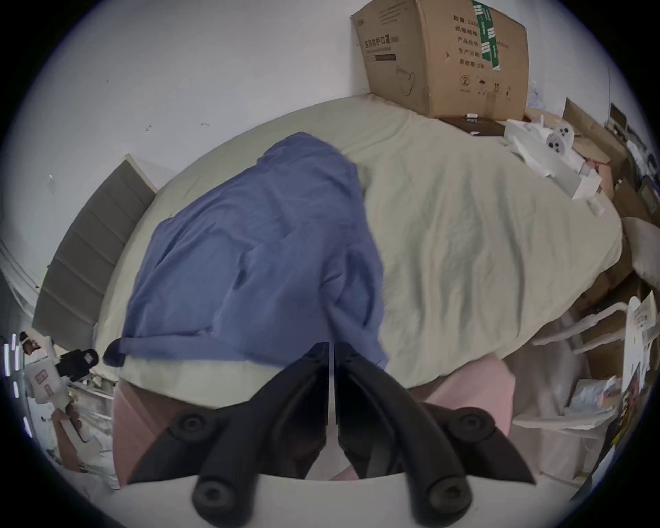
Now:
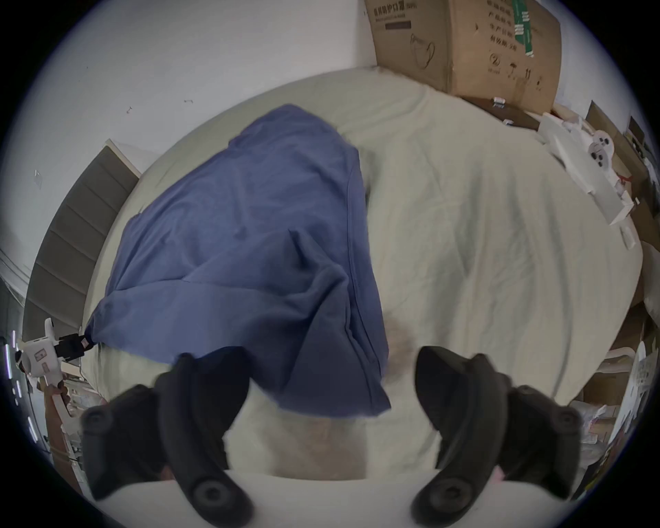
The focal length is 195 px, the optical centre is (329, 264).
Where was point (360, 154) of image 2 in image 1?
[358, 168]
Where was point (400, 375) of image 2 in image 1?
[392, 285]
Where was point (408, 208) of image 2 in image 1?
[390, 198]
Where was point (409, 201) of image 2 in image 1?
[391, 194]
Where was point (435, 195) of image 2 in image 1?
[408, 190]
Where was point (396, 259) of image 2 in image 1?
[384, 225]
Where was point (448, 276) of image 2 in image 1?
[416, 232]
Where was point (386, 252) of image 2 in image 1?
[377, 222]
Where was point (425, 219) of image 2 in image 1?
[401, 203]
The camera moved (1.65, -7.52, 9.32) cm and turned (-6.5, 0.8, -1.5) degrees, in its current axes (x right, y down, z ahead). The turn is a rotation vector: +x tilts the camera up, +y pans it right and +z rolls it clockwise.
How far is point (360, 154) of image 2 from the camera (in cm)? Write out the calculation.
Match in image 1: (358, 168)
Lens distortion: too large to triangulate
Depth ≈ 22.7 cm
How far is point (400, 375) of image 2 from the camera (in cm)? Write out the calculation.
Match in image 1: (392, 285)
Lens distortion: too large to triangulate
Depth ≈ 11.6 cm
